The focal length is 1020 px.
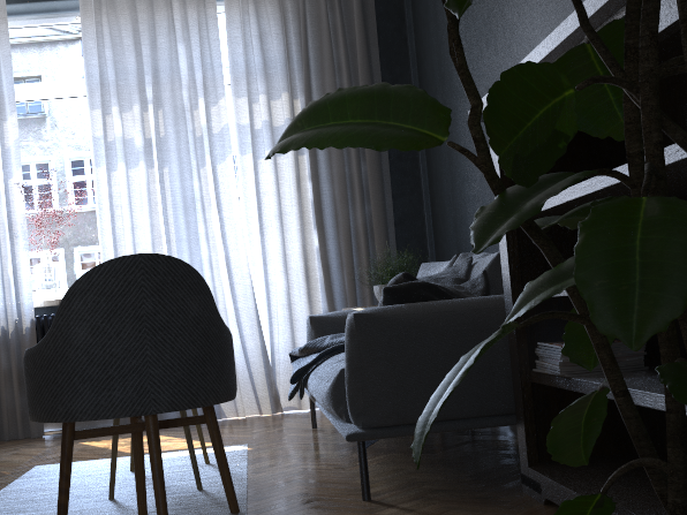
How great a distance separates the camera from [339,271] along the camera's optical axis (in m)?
6.39

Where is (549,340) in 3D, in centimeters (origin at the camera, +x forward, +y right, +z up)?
(307, 62, -25)

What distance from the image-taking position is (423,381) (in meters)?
3.11

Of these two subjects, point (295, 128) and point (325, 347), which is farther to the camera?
point (325, 347)

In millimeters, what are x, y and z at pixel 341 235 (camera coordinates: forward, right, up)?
(6378, -12, 135)

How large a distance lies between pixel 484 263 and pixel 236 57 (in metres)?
3.23

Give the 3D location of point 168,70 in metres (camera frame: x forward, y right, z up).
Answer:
(6.37, -1.08, 1.15)

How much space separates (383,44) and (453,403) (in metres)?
3.99

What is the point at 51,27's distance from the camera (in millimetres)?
6702

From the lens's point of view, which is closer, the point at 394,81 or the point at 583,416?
the point at 583,416

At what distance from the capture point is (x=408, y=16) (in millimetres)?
6639

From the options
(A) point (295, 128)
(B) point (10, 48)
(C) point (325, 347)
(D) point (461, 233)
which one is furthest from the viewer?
(B) point (10, 48)

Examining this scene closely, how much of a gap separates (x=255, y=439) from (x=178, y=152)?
6.90ft

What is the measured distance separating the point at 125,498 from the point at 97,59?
3478 millimetres

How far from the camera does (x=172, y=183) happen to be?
6.30 m

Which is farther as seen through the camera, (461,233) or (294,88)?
(294,88)

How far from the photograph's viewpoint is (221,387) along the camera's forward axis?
9.96ft

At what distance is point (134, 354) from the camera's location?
2853mm

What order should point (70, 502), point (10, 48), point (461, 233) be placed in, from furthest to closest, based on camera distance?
point (10, 48)
point (461, 233)
point (70, 502)

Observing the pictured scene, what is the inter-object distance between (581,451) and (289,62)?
17.9 ft

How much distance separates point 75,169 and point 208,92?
1068 millimetres

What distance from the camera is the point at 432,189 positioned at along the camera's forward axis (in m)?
6.33

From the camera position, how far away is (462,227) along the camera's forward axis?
5.57m
